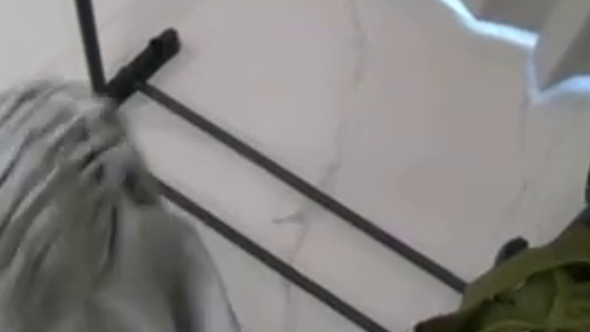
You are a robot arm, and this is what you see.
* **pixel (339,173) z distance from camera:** 124.2 cm
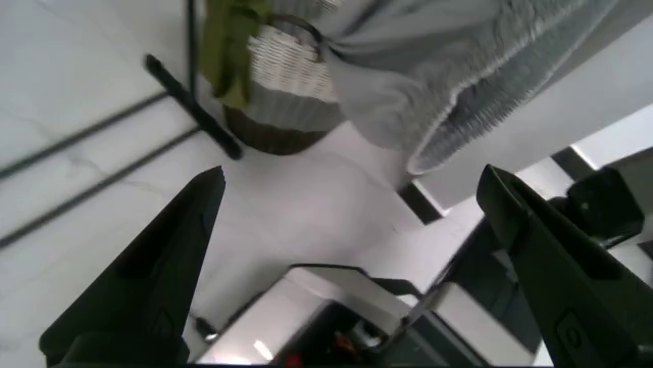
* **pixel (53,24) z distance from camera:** 94.0 cm
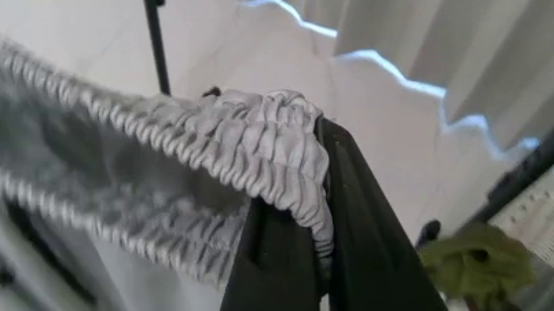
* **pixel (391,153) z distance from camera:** 130.1 cm
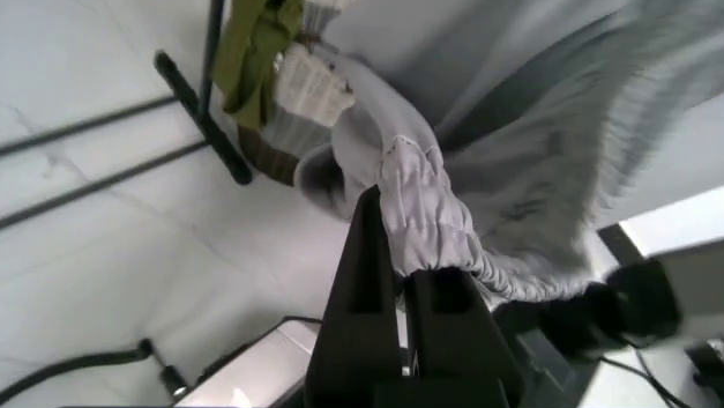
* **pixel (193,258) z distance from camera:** 83.2 cm
